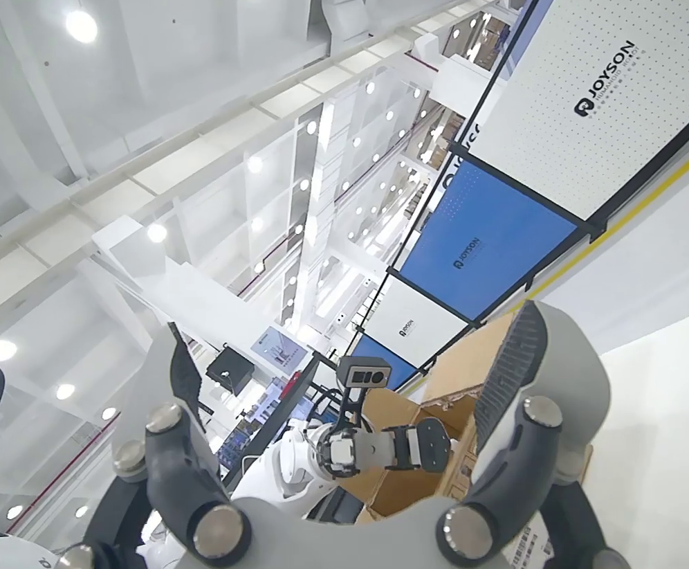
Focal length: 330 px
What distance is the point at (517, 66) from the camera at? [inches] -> 73.2 inches
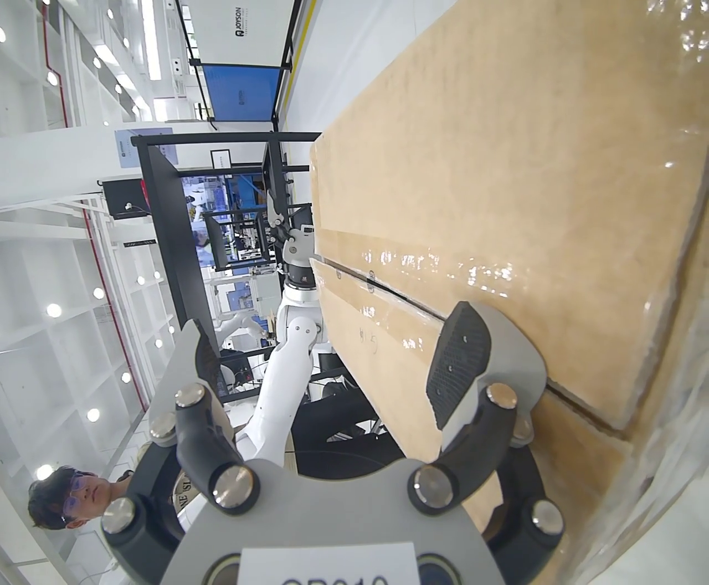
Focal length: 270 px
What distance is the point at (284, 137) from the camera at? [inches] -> 29.6 inches
